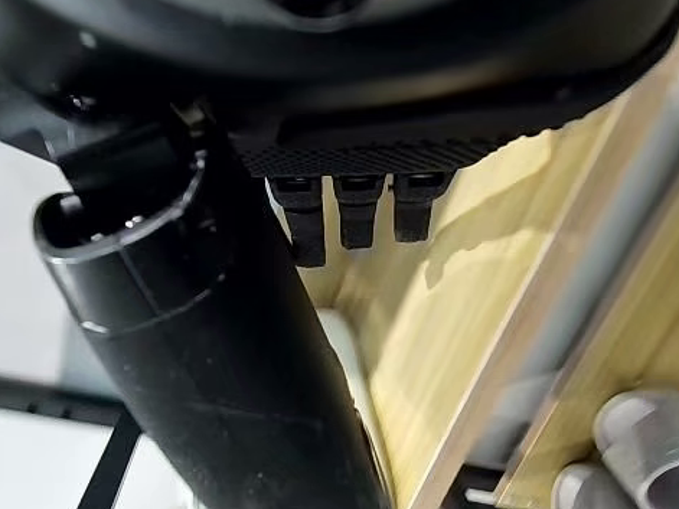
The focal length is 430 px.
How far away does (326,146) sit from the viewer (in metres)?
0.064

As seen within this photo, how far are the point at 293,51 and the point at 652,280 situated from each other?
0.468 m

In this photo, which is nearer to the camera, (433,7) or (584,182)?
(433,7)

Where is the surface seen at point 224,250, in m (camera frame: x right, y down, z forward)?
(-0.016, -0.001, 0.060)

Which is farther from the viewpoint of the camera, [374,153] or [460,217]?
[460,217]

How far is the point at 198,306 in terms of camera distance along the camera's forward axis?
0.059 meters

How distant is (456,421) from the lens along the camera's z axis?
189 millimetres

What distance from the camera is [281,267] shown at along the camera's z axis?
0.071 metres

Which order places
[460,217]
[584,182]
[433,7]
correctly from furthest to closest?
1. [460,217]
2. [584,182]
3. [433,7]

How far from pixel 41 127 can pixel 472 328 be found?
180 millimetres

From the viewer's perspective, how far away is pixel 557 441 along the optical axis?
452 mm

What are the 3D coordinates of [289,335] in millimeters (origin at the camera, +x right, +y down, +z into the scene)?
(-8, 13, 70)

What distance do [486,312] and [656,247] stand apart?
1.002 feet

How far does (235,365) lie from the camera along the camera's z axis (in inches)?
2.53

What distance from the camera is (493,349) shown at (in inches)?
7.15

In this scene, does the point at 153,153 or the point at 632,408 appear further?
the point at 632,408

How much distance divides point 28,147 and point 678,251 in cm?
49.1

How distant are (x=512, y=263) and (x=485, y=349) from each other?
3.8 cm

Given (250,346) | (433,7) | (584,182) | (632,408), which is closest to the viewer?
(433,7)

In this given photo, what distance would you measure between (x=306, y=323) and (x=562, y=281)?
0.440ft

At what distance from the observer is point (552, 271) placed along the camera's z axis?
6.82 inches

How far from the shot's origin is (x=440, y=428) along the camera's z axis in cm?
19.5

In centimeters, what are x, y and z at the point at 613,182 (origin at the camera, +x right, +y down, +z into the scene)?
(9.6, -2.5, 16.4)
